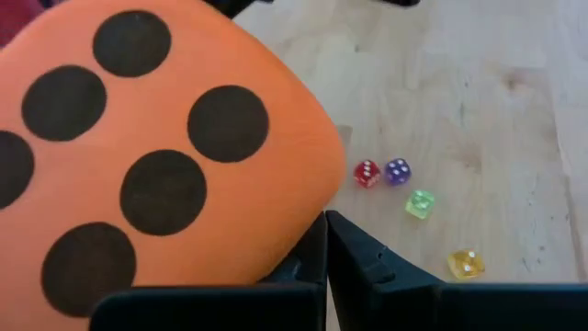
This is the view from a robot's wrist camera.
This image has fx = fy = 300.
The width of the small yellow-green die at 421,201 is 0.014 metres.
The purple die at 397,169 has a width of 0.017 metres.
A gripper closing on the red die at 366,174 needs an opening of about 0.018 metres.
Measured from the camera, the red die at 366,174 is 0.208 metres away.
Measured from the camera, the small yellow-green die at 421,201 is 0.191 metres away.
